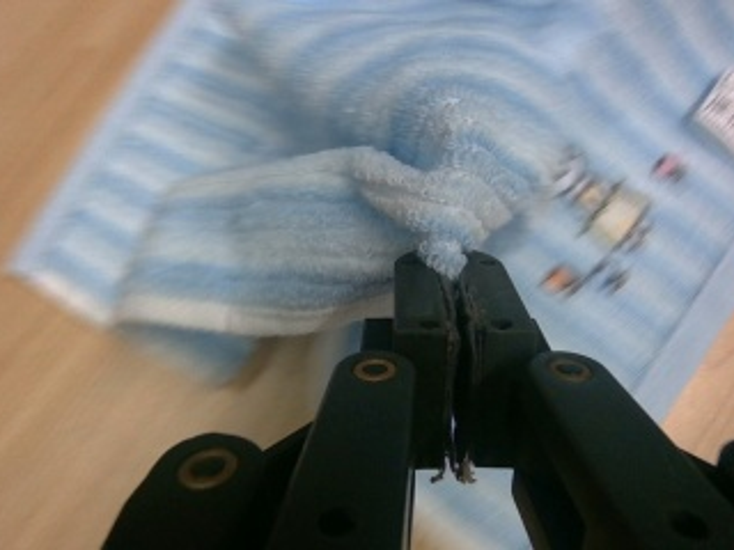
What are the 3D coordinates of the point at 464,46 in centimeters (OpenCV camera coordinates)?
(3.2, -7.5, 16.1)

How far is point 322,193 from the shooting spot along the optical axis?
156 millimetres

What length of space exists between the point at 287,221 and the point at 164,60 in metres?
0.115

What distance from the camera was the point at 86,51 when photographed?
8.94 inches

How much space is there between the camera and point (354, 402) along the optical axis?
6.8cm

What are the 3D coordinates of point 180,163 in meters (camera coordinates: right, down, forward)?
(-0.077, -0.046, 0.211)

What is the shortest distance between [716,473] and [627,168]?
16.2cm

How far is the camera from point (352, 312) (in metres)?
0.160

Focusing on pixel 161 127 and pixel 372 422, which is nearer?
pixel 372 422

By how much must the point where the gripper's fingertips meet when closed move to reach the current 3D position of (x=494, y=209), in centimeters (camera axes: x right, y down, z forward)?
(1.9, -2.6, 2.4)

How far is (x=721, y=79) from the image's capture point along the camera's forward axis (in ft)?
0.641

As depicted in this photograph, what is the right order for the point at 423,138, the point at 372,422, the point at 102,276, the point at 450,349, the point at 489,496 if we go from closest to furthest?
the point at 372,422
the point at 450,349
the point at 423,138
the point at 489,496
the point at 102,276

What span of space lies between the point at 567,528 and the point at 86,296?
19.7 centimetres

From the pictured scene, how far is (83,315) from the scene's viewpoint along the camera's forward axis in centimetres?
20.1

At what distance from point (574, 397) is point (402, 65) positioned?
127 millimetres

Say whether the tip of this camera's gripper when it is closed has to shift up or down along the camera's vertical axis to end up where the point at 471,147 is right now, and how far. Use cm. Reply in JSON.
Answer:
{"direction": "up", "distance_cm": 4.2}

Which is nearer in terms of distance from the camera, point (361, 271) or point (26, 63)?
point (361, 271)

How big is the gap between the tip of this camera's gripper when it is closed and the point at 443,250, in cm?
1.4

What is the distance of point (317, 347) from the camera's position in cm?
18.8

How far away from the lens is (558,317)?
0.183 metres

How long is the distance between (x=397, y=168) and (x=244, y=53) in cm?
12.1

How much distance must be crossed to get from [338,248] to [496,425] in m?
0.082

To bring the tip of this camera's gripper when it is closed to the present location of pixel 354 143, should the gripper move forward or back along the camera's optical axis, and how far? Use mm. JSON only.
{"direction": "forward", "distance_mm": 54}

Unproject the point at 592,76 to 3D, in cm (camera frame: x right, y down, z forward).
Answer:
(9.4, -8.3, 20.1)

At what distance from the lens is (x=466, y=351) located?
8.5 centimetres

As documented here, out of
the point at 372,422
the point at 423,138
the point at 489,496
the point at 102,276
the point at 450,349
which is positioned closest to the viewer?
the point at 372,422

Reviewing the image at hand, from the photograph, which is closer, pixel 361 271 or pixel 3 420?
pixel 361 271
